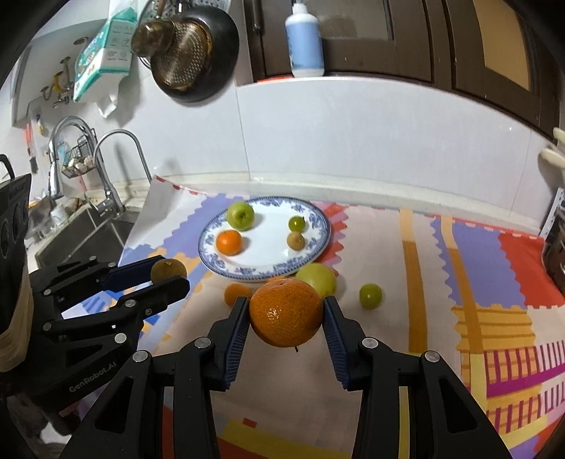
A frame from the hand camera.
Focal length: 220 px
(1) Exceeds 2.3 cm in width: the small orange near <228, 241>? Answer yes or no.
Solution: Yes.
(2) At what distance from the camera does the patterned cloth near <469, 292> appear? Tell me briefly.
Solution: From the lens, the patterned cloth near <469, 292> is about 22.2 cm away.
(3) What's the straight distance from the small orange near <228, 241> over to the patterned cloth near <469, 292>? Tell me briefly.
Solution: From the small orange near <228, 241> to the patterned cloth near <469, 292> it is 36.7 cm.
